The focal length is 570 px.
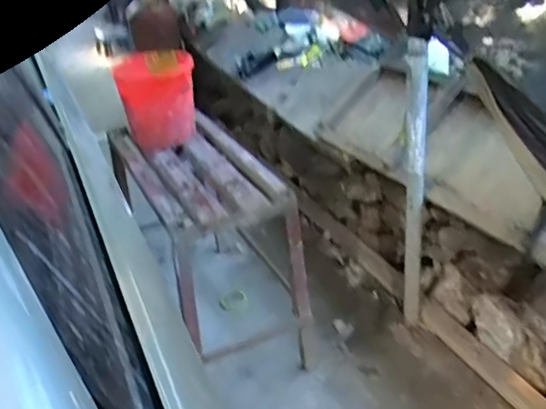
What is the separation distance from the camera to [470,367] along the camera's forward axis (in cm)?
173.2

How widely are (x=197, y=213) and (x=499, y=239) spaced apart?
797 millimetres

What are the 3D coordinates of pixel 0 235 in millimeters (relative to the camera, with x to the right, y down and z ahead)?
(-200, 23, 420)

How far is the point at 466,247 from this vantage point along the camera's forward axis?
70.22 inches

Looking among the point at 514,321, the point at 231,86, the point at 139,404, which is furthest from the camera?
the point at 231,86

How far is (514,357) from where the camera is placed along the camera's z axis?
164.6cm

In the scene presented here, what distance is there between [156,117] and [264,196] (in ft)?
1.449

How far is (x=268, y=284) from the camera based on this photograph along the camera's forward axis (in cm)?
216.2

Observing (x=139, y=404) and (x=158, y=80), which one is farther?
(x=158, y=80)

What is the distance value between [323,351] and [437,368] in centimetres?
35.6

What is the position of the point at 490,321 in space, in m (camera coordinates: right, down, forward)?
(0.640, 0.344, 1.684)

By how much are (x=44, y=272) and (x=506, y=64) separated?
1.993 meters

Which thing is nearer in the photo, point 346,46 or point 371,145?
point 371,145

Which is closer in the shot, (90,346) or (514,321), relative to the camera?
(90,346)

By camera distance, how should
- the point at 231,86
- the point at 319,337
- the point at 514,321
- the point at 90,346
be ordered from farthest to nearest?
the point at 231,86 → the point at 319,337 → the point at 514,321 → the point at 90,346

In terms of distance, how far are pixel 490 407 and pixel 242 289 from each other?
962 mm

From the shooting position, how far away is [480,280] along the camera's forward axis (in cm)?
173.5

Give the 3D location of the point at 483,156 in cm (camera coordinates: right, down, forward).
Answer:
(59.6, -13.5, 162.2)

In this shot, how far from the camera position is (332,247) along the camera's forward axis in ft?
7.464

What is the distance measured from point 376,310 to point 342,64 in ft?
3.317

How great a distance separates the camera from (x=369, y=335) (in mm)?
1956

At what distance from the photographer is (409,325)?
1.926m

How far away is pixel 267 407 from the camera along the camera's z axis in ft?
5.740
